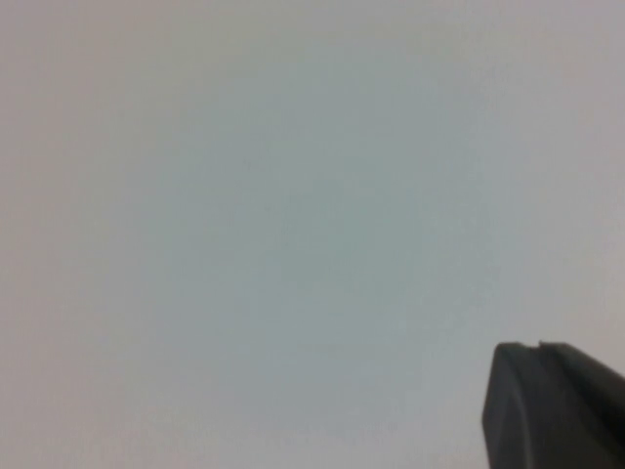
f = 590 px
1. Depth to the point at (298, 134), please. Round it.
13 in
2. Depth to the point at (577, 402), please. Round it.
4 in
3. Depth to the point at (466, 20), please. Round it.
13 in
4. Depth to the point at (588, 398), please. Round it.
4 in
